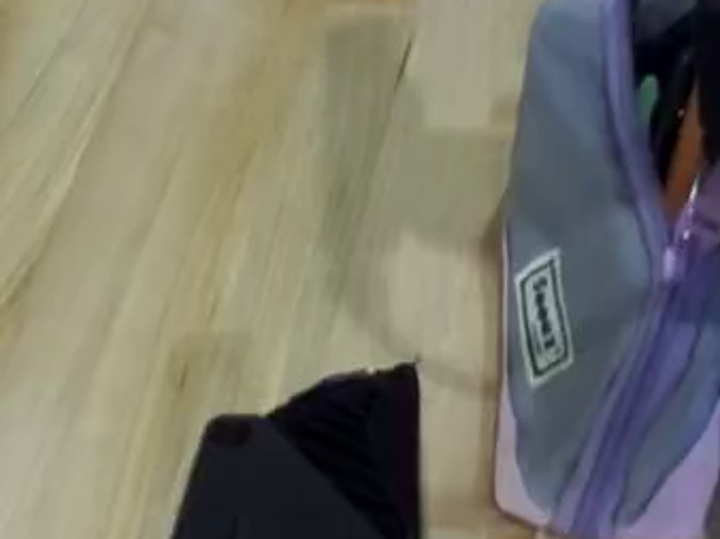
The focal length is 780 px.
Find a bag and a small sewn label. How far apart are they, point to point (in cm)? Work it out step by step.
Bag: at (633, 305), depth ≈ 20.3 cm
Small sewn label: at (544, 322), depth ≈ 24.2 cm
Gap in the image plane ≈ 1.8 cm
Depth gap = 24.2 - 20.3 = 3.9 cm
Straight-line distance = √(gap in the image plane² + depth gap²) = √(1.8² + 3.9²) = 4.3 cm
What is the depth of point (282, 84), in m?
0.36
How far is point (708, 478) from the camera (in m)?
0.24
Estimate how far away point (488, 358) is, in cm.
30.2
